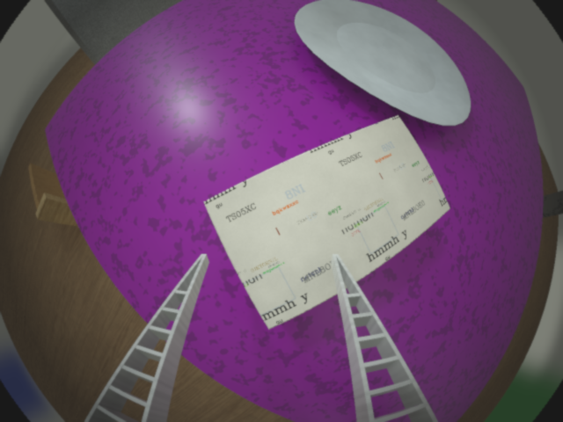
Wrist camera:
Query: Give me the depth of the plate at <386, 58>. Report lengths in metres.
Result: Depth: 0.183 m.
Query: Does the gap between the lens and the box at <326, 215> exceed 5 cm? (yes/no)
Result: Yes.
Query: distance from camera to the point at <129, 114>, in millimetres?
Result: Approximately 162 mm.
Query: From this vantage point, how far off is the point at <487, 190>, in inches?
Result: The point at <487, 190> sits about 6.5 in away.
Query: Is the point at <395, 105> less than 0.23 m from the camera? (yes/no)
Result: Yes.
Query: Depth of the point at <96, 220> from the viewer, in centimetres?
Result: I'd say 14.3 cm.
